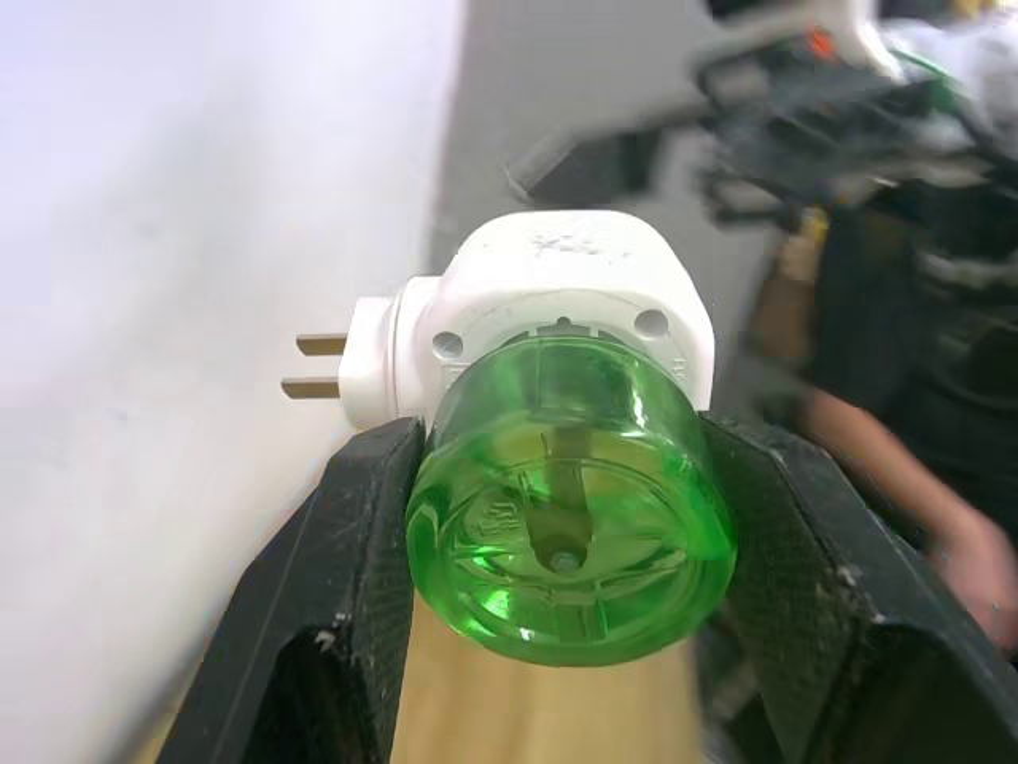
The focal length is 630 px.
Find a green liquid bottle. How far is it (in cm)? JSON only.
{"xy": [570, 537], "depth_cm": 8.4}
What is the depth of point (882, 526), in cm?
6.5
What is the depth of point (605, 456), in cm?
7.8
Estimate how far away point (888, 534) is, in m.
0.064
